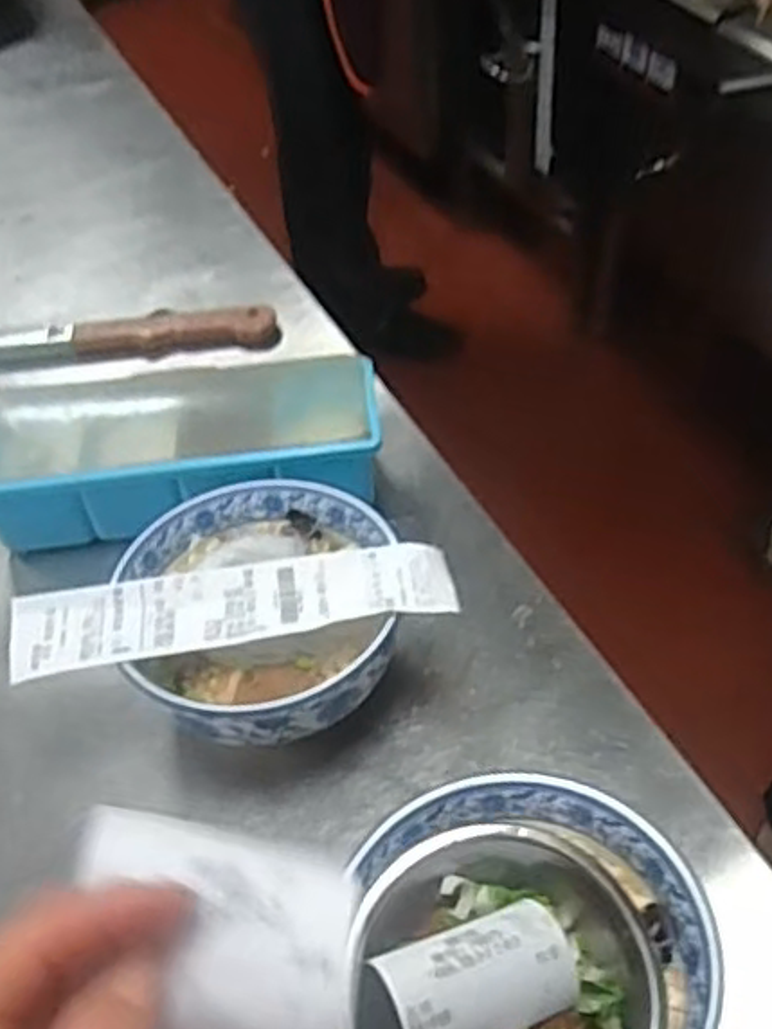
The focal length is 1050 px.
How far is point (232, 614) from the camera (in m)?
0.60
